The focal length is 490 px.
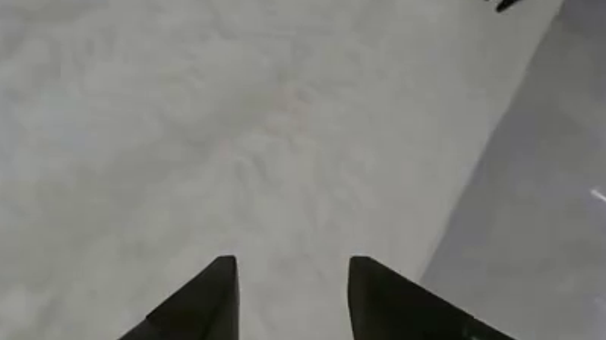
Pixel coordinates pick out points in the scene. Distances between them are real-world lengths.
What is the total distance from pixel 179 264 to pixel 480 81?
0.891 feet

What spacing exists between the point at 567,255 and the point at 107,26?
12.99 inches

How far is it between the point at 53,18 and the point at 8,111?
6.5 centimetres

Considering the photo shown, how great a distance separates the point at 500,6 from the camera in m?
0.366

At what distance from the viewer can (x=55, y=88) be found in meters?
0.250

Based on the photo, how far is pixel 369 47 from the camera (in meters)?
0.362

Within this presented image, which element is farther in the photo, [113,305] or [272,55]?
[272,55]

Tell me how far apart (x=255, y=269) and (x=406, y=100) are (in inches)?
6.62

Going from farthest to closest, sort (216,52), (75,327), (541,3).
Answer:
(541,3) > (216,52) > (75,327)

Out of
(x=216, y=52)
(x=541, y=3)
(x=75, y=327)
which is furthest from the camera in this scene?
(x=541, y=3)

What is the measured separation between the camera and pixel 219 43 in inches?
12.23

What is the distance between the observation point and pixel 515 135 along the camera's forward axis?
0.379m

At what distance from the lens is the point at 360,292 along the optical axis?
95 millimetres

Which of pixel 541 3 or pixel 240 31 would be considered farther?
pixel 541 3

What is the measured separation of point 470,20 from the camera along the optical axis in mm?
421

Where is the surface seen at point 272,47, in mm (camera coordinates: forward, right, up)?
(326, -21, 80)

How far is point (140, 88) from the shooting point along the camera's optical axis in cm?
27.3

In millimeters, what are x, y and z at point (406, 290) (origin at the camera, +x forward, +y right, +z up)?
(88, 18, -21)

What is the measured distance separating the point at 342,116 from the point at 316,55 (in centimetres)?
4.8

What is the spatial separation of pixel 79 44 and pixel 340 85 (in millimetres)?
165

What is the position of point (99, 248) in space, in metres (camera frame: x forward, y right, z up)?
(0.226, -0.098, -0.038)

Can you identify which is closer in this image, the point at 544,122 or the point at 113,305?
the point at 113,305

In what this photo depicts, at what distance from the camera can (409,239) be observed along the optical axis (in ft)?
0.987
